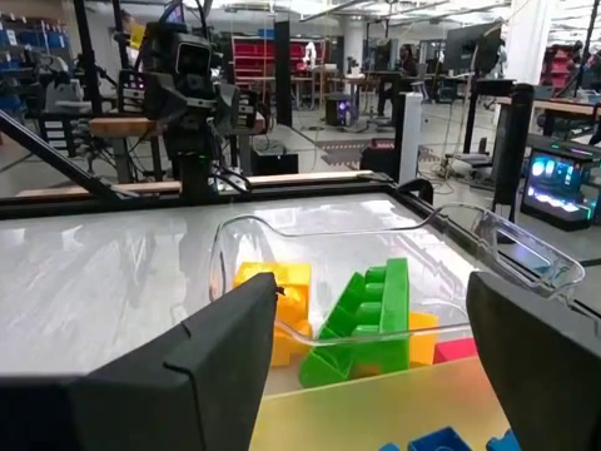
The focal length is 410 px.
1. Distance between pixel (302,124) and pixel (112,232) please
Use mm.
approx. 4094 mm
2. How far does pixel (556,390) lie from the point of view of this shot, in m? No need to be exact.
approx. 0.07 m
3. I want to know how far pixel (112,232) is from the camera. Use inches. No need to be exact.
approx. 25 in
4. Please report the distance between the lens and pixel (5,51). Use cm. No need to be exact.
approx. 394 cm
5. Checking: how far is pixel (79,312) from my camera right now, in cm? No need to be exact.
approx. 42 cm
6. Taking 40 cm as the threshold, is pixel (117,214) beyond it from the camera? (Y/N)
Y
